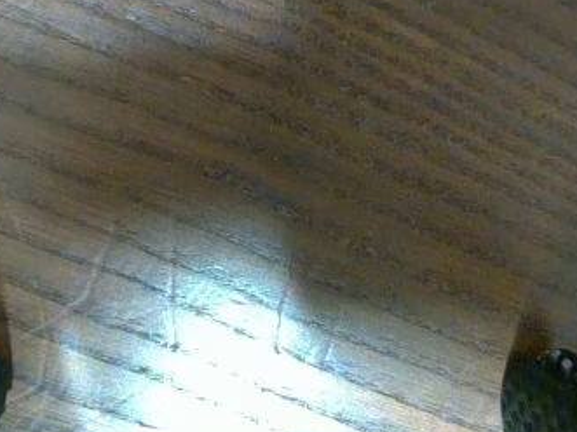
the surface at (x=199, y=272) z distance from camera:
8.9cm
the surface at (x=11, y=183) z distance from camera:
8.3cm
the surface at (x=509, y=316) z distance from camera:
9.4cm
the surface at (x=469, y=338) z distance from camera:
9.5cm
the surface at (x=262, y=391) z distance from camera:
9.7cm
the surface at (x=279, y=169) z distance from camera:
8.4cm
